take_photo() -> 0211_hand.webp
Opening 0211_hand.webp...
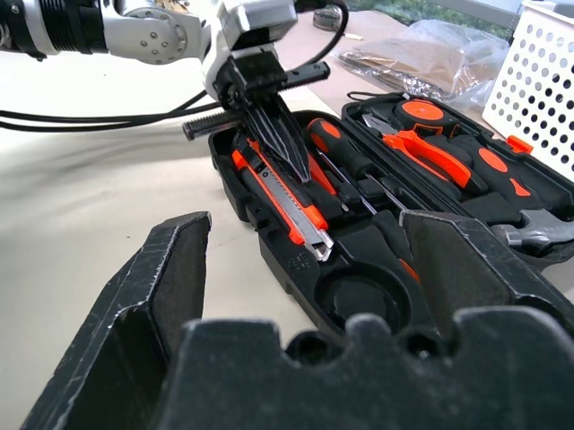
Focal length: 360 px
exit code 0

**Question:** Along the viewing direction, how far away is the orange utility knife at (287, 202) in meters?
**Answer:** Depth: 0.258 metres.

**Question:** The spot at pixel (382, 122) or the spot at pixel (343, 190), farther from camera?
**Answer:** The spot at pixel (382, 122) lies farther out.

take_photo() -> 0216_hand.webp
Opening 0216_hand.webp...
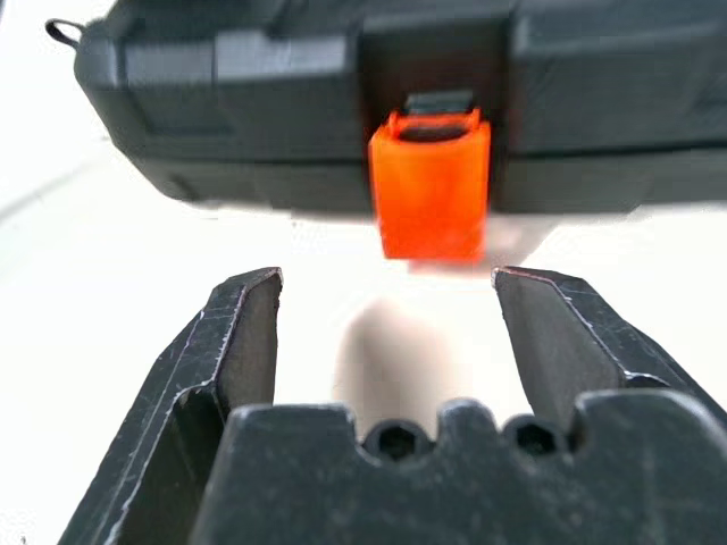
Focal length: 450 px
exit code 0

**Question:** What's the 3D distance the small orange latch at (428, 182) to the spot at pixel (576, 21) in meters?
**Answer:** 0.043 metres or so.

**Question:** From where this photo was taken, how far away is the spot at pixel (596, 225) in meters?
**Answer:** Looks like 0.133 metres.

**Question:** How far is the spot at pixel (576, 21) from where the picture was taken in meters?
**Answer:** I'd estimate 0.089 metres.

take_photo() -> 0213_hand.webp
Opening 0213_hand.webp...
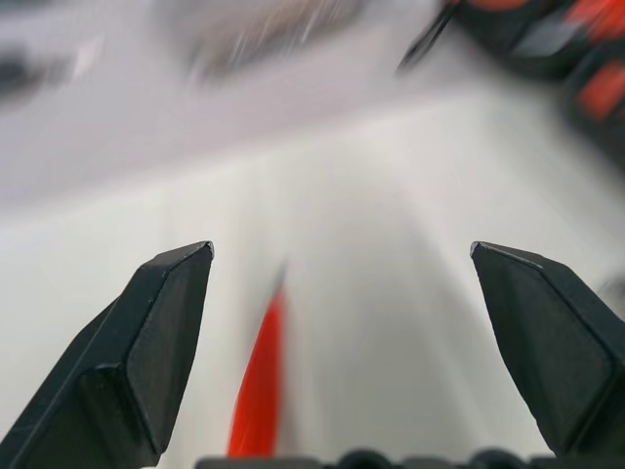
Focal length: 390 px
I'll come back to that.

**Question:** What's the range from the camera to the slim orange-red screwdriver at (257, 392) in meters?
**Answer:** Roughly 0.159 metres.

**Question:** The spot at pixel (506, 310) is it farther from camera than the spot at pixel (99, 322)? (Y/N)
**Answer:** Y.

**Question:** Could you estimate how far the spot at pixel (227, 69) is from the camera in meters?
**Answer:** 0.308 metres from the camera.

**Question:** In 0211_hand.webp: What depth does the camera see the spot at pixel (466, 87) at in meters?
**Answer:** Approximately 0.448 metres.

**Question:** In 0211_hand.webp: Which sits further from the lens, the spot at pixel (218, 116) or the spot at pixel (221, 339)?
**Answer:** The spot at pixel (218, 116) is deeper.

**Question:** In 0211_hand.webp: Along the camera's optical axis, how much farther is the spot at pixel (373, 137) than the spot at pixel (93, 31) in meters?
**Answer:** About 0.060 metres.

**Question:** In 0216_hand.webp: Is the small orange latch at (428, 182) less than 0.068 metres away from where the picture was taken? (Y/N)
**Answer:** N.

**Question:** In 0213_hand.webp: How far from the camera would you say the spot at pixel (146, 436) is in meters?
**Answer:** Roughly 0.066 metres from the viewpoint.

